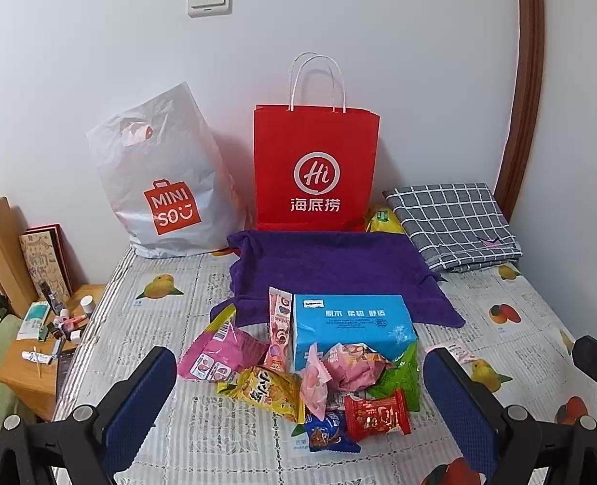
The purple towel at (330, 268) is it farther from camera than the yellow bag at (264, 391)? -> Yep.
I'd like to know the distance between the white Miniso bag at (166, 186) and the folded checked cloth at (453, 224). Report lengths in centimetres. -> Approx. 61.1 cm.
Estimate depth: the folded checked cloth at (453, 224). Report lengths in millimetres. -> Approx. 627 mm.
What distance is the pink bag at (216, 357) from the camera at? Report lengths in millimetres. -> Approx. 305 mm.
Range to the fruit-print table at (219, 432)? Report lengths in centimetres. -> Approx. 26.7 cm.
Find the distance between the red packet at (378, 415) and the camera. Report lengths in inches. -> Approx. 10.7 in.
